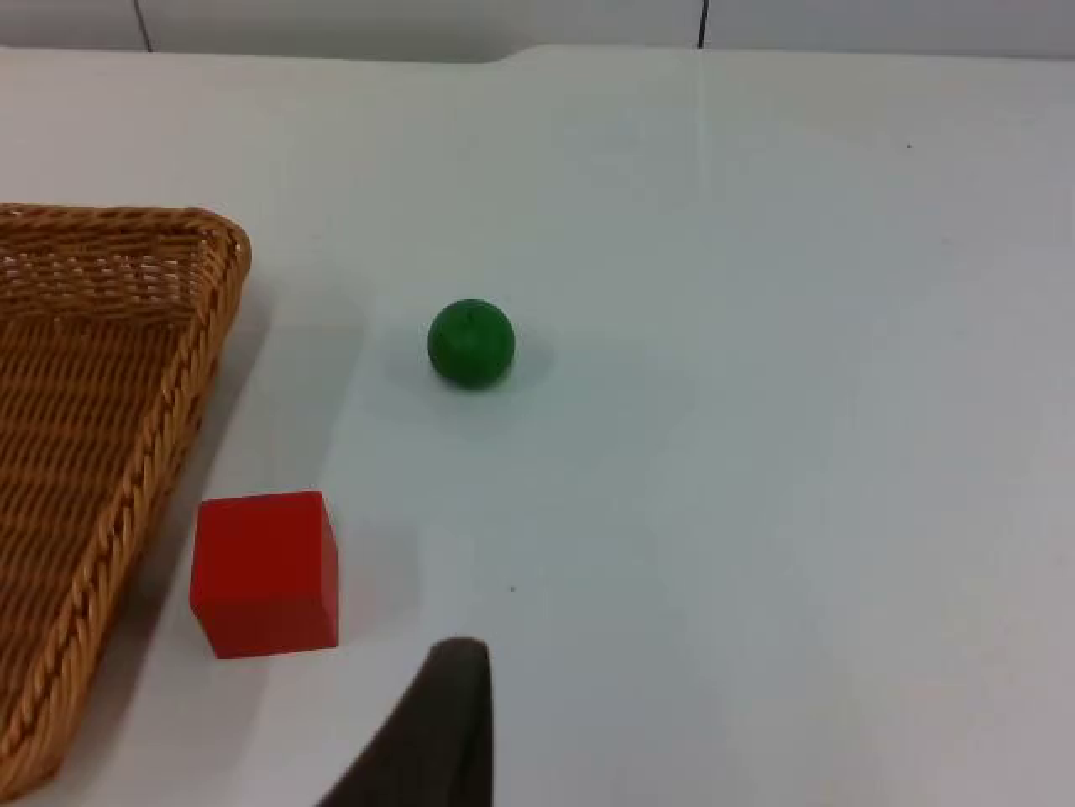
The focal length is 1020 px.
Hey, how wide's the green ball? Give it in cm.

4.3 cm

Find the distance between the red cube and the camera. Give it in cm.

39.5 cm

